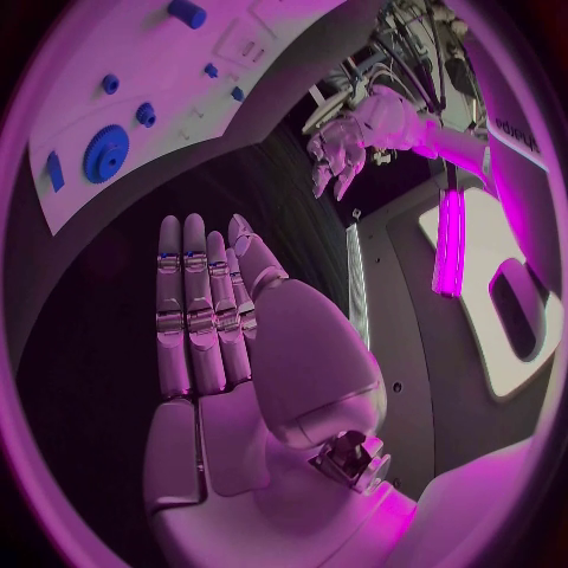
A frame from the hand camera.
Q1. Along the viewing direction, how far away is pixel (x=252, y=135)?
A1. approximately 0.50 m

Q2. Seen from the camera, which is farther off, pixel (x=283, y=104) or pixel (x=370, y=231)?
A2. pixel (x=370, y=231)

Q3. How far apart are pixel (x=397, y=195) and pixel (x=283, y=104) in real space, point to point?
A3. approximately 2.81 m

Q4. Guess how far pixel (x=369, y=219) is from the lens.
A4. approximately 2.36 m

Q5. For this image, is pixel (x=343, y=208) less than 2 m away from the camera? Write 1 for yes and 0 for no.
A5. 0

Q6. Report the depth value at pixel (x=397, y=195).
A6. approximately 2.22 m

